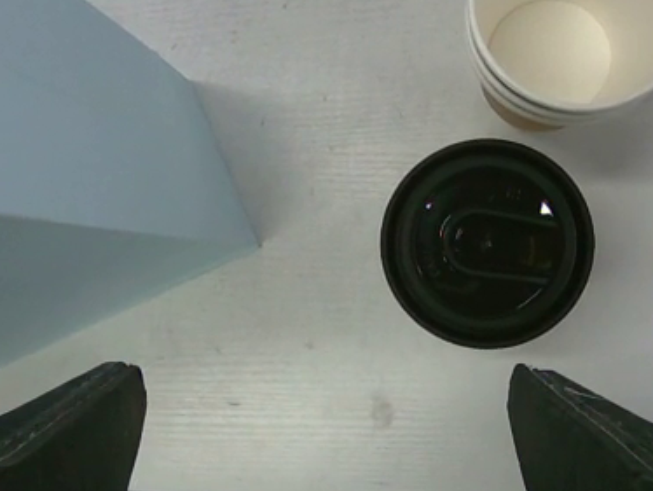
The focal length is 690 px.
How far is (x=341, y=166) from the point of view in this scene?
395mm

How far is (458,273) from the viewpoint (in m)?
0.282

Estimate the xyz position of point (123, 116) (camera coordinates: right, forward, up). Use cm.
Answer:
(-8.0, 27.1, 5.1)

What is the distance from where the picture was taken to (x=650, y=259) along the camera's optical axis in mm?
367

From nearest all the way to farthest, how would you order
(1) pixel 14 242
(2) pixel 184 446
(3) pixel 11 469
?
(3) pixel 11 469
(1) pixel 14 242
(2) pixel 184 446

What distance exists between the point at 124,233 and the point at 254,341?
0.580 ft

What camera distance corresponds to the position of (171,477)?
0.410 meters

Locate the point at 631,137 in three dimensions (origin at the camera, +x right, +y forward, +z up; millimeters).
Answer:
(164, 370, 58)

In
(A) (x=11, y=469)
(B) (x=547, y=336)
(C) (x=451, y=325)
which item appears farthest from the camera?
(B) (x=547, y=336)

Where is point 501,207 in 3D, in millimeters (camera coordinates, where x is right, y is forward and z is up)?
(71, 279, 16)

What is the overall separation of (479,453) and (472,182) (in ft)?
0.573

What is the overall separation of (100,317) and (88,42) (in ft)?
0.620

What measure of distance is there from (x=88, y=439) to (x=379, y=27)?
32.7 cm

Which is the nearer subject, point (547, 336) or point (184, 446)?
point (547, 336)

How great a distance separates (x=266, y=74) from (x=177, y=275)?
0.420ft

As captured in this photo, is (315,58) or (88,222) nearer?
(88,222)

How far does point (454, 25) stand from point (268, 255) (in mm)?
168

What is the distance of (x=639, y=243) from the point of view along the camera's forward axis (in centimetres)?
36.8

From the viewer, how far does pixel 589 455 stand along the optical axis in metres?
0.102

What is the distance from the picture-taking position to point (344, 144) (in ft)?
1.296

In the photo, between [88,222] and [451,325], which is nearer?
[88,222]

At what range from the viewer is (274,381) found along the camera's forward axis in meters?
0.400

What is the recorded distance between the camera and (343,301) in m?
0.394
